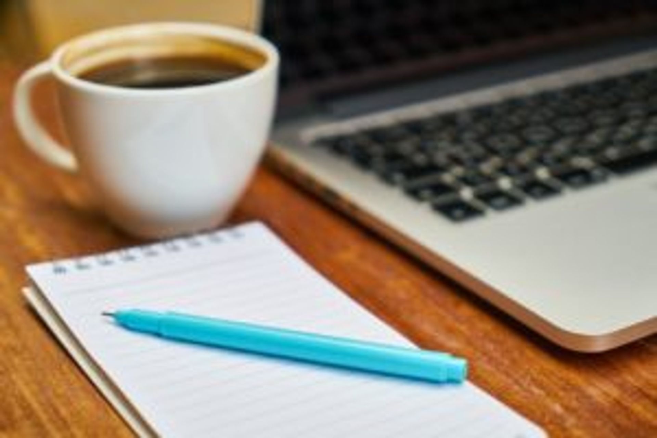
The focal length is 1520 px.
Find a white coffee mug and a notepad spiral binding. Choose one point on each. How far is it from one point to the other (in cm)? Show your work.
White coffee mug: at (157, 125), depth ≈ 57.5 cm
Notepad spiral binding: at (145, 251), depth ≈ 59.0 cm
Gap across the image ≈ 4.9 cm
Depth gap = 59.0 − 57.5 = 1.5 cm
Straight-line distance = √(gap across the image² + depth gap²) = √(4.9² + 1.5²) = 5.1 cm
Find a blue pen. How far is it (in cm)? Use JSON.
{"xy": [297, 346], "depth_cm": 52.3}
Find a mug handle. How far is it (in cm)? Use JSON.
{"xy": [33, 125], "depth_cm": 63.0}
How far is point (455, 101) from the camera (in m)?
0.73
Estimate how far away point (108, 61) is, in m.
0.62
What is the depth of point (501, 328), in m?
0.56
